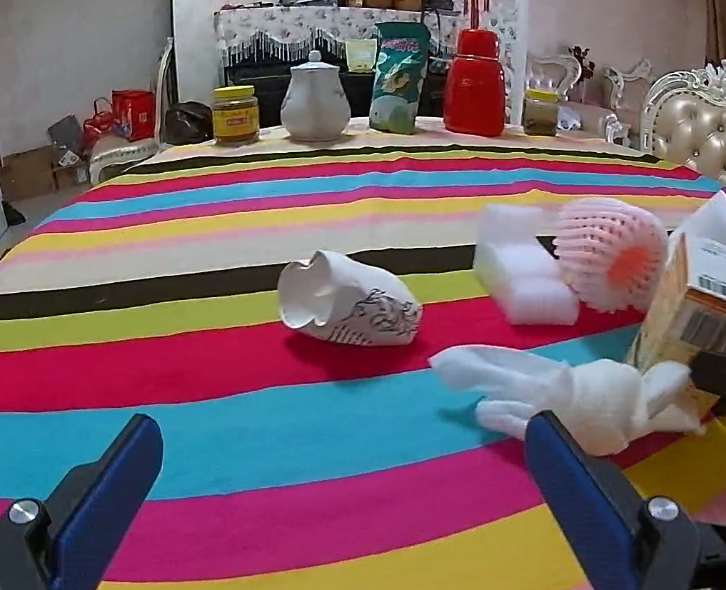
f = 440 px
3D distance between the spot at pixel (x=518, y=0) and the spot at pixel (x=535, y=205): 2274 mm
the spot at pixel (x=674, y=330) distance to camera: 173 mm
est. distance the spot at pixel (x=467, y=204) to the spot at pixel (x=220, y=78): 2385 mm
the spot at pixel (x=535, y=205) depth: 516 mm
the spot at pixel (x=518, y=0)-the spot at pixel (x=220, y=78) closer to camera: The spot at pixel (x=518, y=0)
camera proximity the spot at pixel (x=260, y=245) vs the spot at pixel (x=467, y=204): The spot at pixel (x=260, y=245)
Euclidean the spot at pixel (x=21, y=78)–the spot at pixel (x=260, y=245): 3862 mm
